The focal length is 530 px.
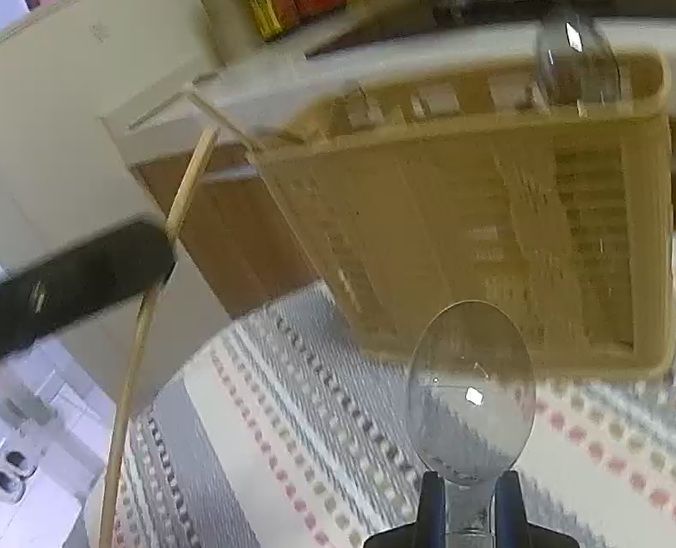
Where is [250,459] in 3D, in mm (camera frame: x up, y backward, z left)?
(-108, -302, 56)

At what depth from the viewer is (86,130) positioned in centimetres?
71.6

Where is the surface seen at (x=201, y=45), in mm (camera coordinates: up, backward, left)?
(400, -846, 255)

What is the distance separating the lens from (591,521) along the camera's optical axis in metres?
0.18

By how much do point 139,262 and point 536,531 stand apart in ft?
0.38

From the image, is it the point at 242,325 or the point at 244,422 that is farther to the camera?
the point at 242,325

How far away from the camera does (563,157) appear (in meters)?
0.17

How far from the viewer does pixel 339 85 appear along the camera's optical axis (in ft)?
1.52

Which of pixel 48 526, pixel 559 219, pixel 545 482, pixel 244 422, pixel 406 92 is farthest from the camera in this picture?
pixel 48 526

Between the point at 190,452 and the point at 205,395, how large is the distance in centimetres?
4.7

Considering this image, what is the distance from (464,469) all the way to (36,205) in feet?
2.43

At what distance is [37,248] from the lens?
680 mm

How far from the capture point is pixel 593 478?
0.649ft

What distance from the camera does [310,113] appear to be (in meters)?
0.28

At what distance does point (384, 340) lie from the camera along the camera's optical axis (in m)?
0.30

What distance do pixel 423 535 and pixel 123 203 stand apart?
2.615 feet

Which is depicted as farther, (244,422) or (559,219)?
(244,422)

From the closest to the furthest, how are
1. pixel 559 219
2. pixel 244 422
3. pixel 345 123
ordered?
pixel 559 219, pixel 345 123, pixel 244 422

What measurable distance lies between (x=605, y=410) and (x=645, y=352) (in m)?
0.03

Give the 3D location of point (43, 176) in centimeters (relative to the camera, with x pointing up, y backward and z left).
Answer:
(15.5, -67.6, 43.4)

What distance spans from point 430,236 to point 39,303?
0.16 metres

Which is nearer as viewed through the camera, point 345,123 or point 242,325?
point 345,123

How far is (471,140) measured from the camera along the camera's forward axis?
18.1 cm
